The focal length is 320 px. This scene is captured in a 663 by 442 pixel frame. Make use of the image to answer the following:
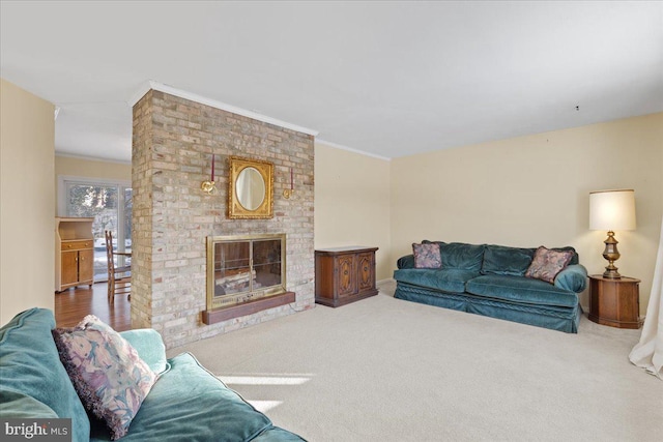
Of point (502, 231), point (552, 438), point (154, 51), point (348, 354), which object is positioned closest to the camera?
point (552, 438)

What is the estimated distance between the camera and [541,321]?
3.70m

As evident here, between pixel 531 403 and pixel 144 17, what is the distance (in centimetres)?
354

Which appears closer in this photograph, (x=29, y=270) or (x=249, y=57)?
(x=249, y=57)

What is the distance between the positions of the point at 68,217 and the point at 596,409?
7.67 m

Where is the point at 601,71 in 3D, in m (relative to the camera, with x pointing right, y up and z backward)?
(2.32, 1.28, -2.79)

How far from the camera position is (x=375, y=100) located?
3.48 meters

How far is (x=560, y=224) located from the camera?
455 cm

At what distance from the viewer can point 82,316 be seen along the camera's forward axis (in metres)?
4.28

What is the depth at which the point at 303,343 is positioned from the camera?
3213 mm

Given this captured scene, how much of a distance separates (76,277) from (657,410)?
7760mm

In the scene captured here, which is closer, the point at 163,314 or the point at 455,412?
the point at 455,412

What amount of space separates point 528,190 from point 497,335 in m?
2.49

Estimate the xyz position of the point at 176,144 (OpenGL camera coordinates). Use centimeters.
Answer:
(-153, 76, -319)

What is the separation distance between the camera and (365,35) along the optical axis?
2240mm

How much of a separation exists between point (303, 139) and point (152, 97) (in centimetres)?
197

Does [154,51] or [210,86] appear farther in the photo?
[210,86]

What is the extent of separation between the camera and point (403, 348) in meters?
3.07

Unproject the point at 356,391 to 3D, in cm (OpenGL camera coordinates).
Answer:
(18, -121, -229)

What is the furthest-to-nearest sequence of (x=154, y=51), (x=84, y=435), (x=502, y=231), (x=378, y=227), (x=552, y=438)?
(x=378, y=227) > (x=502, y=231) > (x=154, y=51) > (x=552, y=438) > (x=84, y=435)

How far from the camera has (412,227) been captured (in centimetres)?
620

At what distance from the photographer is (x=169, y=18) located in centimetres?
205

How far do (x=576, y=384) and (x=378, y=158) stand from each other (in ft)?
15.5
